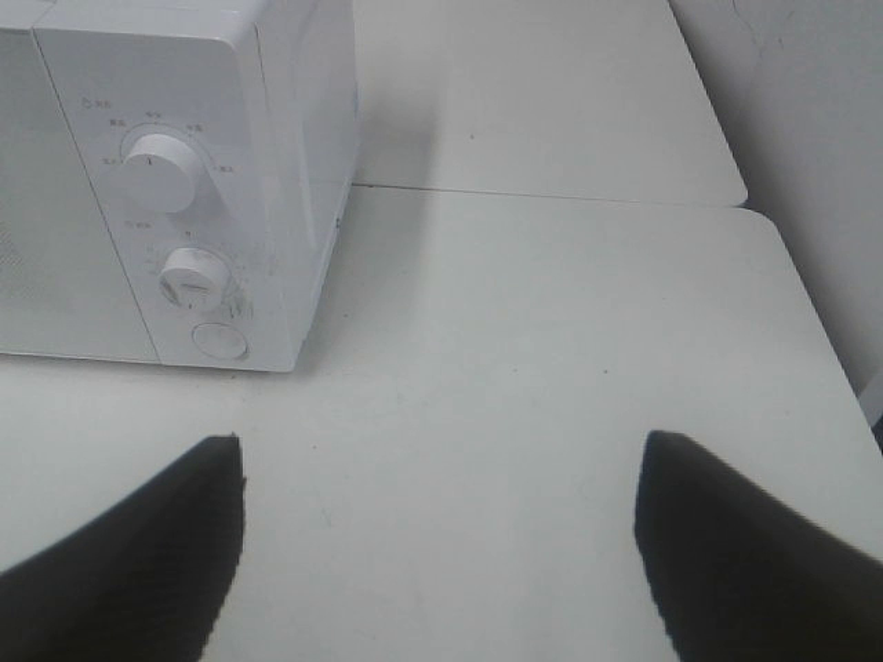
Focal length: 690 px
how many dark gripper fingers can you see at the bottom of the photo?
two of them
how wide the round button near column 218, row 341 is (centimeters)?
3.6 centimetres
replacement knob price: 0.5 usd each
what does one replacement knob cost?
one replacement knob costs 0.5 usd.
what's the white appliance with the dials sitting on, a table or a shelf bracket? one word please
table
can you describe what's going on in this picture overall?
a white appliance with round controls on its front sits at the upper left of a mostly empty white surface. two dark, blurry gripper fingers poke in from the bottom corners, and there's a pale wall along the right side.
